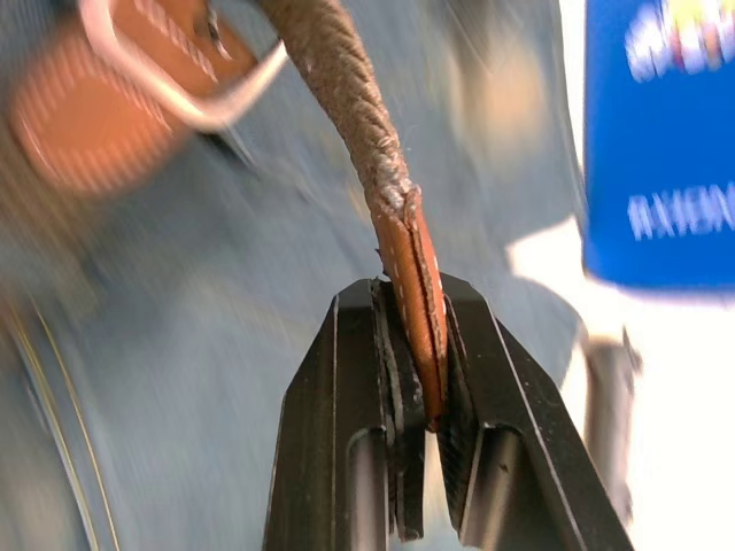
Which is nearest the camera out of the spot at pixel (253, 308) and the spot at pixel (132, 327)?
The spot at pixel (132, 327)
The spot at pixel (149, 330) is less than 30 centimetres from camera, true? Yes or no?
Yes
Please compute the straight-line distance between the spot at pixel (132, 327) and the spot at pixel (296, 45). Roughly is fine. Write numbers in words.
Fourteen centimetres
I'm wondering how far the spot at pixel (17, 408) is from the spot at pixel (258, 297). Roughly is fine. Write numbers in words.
Ten centimetres
